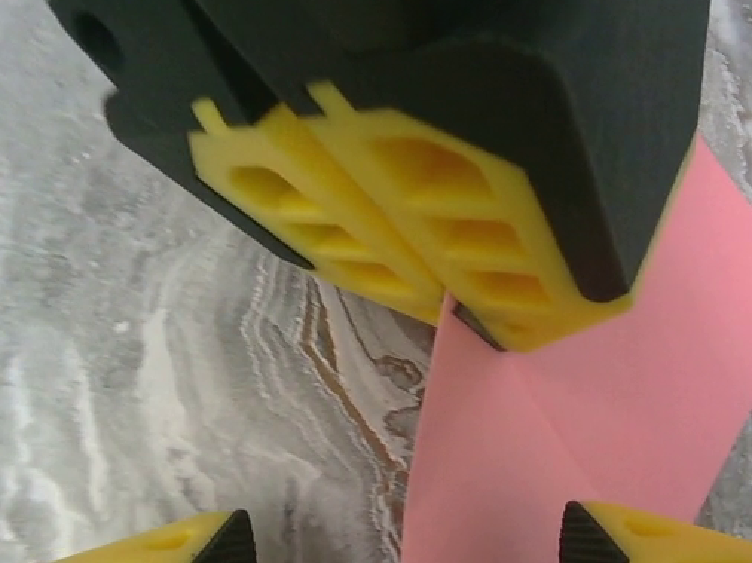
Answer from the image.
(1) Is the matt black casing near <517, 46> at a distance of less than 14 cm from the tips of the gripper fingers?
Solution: yes
